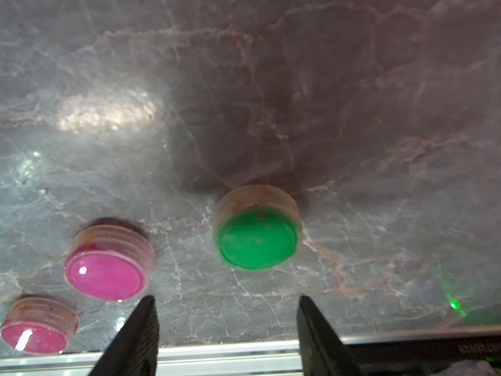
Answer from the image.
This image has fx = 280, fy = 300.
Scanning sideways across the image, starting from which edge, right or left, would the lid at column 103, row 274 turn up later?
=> Right.
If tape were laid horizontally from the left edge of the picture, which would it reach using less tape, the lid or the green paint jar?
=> The lid.
